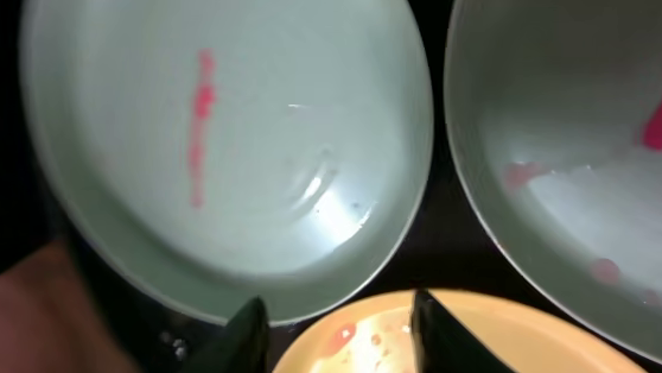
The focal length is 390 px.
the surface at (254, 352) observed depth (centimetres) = 8.1
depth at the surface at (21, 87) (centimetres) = 19.6
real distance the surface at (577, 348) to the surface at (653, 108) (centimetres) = 8.5
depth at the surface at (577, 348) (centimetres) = 13.6
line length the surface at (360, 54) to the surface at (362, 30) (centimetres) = 0.8
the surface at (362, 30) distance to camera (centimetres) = 14.0
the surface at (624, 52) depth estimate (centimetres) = 12.0
